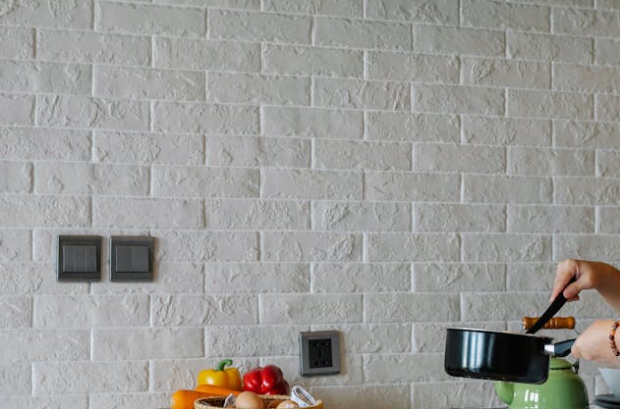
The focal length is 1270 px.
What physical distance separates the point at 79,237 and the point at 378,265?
28.7 inches

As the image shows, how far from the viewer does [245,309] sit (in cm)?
297

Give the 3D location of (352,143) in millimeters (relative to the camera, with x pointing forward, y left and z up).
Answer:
(3077, -103, 148)

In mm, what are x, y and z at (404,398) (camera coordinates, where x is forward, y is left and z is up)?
(3104, -232, -479)

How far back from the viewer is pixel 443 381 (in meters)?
3.15

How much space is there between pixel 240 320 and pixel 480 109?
0.82 m

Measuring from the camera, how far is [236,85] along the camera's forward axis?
298cm

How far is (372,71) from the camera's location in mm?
3107

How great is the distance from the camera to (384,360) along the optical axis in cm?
309

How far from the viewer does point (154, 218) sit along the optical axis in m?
2.90

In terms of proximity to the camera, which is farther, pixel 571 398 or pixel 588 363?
pixel 588 363

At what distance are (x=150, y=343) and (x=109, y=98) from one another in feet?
1.84

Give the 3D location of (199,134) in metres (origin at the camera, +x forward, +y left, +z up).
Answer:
(2.94, 0.25, 0.16)

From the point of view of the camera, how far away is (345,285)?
3.06 m

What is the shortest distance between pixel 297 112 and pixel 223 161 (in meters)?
0.22

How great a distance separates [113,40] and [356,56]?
590mm

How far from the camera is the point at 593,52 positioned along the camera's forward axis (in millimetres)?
3330

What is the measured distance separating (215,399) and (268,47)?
2.97 feet

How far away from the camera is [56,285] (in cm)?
282
